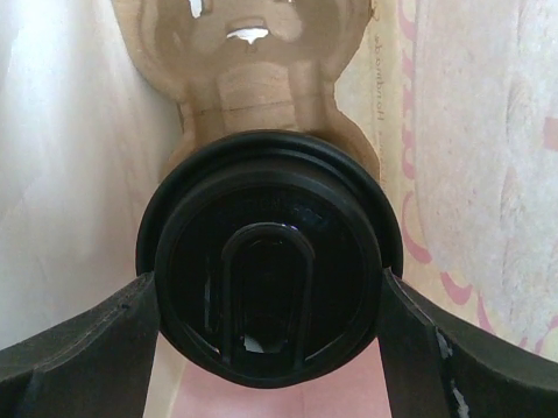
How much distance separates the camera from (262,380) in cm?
14.4

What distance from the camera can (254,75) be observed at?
0.204 m

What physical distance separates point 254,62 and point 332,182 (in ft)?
0.298

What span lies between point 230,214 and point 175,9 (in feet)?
0.366

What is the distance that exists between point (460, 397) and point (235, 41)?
0.569 feet

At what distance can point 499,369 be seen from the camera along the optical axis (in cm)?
7.1

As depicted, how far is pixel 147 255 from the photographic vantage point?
146mm

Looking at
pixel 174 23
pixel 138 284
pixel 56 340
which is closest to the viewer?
pixel 56 340

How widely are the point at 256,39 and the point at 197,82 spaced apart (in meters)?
0.032

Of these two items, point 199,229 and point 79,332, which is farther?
point 199,229

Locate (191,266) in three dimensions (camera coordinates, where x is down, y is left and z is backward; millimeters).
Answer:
(18, 27, -140)

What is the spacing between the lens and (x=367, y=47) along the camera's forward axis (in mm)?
195

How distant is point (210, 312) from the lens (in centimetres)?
14.4

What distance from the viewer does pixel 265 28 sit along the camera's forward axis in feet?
0.663

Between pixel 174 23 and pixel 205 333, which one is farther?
pixel 174 23

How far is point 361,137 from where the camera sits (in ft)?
0.691

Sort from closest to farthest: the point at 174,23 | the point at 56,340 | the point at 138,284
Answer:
1. the point at 56,340
2. the point at 138,284
3. the point at 174,23

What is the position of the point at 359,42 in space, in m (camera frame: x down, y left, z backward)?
(-0.071, -0.034, -0.196)

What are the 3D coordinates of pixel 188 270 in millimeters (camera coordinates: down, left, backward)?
(19, 28, -141)

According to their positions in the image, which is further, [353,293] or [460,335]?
[353,293]

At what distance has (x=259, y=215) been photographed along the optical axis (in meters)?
0.137

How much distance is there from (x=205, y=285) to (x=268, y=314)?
0.022 metres
